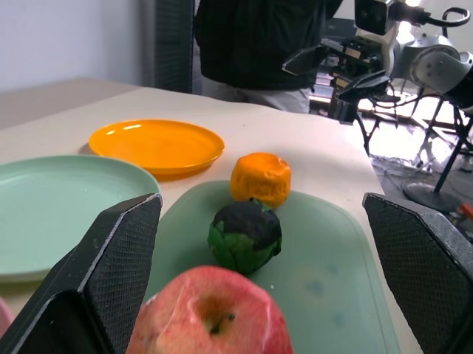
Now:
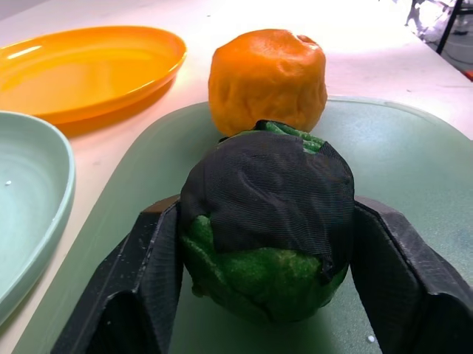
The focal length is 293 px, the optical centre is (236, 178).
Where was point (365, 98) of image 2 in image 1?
[319, 198]
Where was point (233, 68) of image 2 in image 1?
[244, 168]
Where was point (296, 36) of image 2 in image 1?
[279, 160]
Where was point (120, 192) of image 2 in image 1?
[176, 213]
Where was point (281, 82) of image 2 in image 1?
[264, 179]
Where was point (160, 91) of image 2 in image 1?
[203, 168]
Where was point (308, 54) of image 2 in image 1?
[281, 170]
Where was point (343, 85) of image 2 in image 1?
[310, 188]
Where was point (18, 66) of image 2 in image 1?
[122, 134]
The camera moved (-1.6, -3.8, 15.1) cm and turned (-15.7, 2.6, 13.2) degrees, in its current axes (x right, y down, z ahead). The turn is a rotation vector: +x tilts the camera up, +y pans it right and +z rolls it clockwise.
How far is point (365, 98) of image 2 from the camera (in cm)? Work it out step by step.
Match in image 1: (319, 198)
Lens distortion: small
Corrected for the turn = (319, 198) rotated by (15.7, -2.6, -13.2) degrees = (300, 99)
Parallax in x = 300 − 365 = -65 px
Pixels from centre = 300 − 236 = 64 px
Depth = (focal length × move right − pixels from centre × move ahead) / parallax = (293 × (-1.6) − 64 × 15.1) / (-65) = (-468.8 − 966.4) / (-65) = -1435.2 / (-65) = 22.1 cm
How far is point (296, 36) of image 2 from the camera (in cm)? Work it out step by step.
Match in image 1: (279, 160)
Lens distortion: small
Corrected for the turn = (279, 160) rotated by (15.7, -2.6, -13.2) degrees = (253, 68)
Parallax in x = 253 − 296 = -43 px
Pixels from centre = 253 − 236 = 17 px
Depth = (focal length × move right − pixels from centre × move ahead) / parallax = (293 × (-1.6) − 17 × 15.1) / (-43) = (-468.8 − 256.7) / (-43) = -725.5 / (-43) = 16.9 cm
